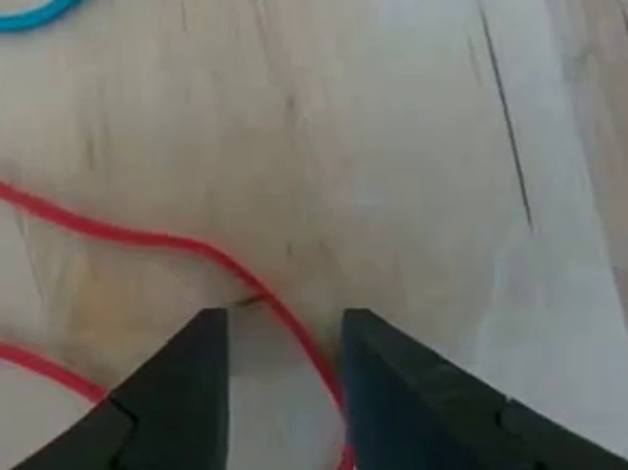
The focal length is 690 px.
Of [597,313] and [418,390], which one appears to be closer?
[418,390]

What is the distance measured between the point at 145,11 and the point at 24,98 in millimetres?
23

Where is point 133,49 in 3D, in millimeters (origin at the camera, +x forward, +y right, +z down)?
(104, -28, -29)

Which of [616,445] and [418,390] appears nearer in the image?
[418,390]

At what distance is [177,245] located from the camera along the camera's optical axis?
11.1 cm

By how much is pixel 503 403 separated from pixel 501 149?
5.1cm

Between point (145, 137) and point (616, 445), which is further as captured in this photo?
point (616, 445)

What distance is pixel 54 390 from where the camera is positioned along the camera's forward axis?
10.9cm

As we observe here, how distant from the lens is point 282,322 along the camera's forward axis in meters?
0.11

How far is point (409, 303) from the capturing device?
11.8 cm

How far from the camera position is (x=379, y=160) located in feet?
0.37

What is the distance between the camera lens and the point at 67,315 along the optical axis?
11.0 centimetres

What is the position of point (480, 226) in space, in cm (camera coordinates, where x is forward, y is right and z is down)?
(11.8, 2.7, -0.2)

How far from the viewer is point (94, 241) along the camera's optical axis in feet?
0.35

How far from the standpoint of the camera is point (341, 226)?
4.48 inches

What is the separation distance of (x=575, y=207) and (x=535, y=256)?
0.01 m

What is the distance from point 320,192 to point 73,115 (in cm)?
4.1

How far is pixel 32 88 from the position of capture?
10.3cm

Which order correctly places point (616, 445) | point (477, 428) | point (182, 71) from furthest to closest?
1. point (616, 445)
2. point (182, 71)
3. point (477, 428)

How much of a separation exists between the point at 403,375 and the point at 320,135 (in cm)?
4.3

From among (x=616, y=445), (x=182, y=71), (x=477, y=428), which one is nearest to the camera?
(x=477, y=428)

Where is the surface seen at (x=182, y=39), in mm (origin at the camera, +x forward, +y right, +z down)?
(105, -21, -31)
